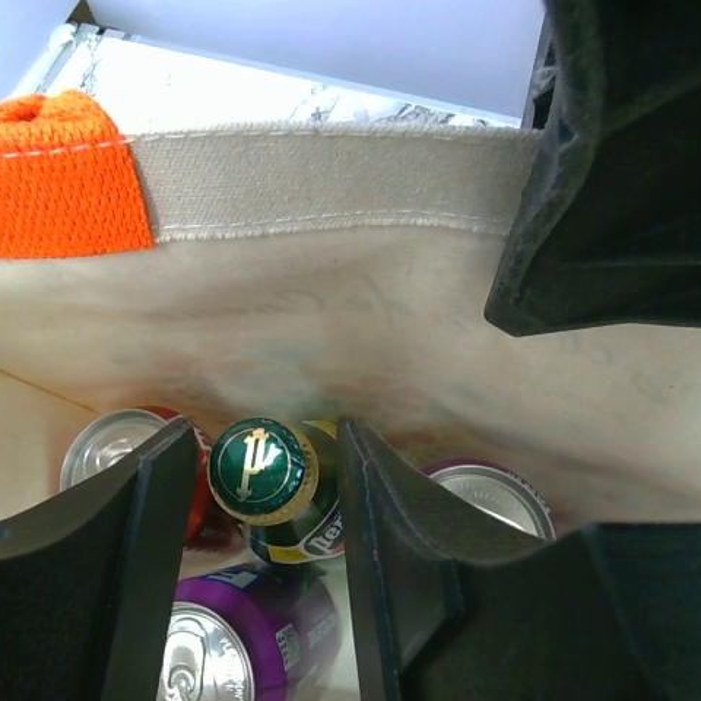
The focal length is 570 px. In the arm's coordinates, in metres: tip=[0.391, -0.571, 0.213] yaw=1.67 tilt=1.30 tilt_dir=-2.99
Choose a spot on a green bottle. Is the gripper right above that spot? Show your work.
Green bottle: at (259, 470)
Where the gripper would land: (265, 429)
Gap right in the image ≈ -0.001 m
Gap up in the image ≈ -0.011 m
Image right, in the arm's axes = (cos(yaw), sin(yaw)) = (cos(1.67), sin(1.67)) = (-0.099, 0.995)
Image up, in the arm's axes = (-sin(yaw), cos(yaw)) = (-0.995, -0.099)
Move = gap right × image right + gap up × image up = -0.001 × (-0.099, 0.995) + (-0.011) × (-0.995, -0.099) = (0.011, 0.000) m
Goal = tip + move = (0.391, -0.571) + (0.011, 0.000) = (0.402, -0.571) m
Distance to move = √(0.011² + 0.000²) = 0.011 m
Lined up (within 0.02 m)? 0.011 < 0.02, so yes
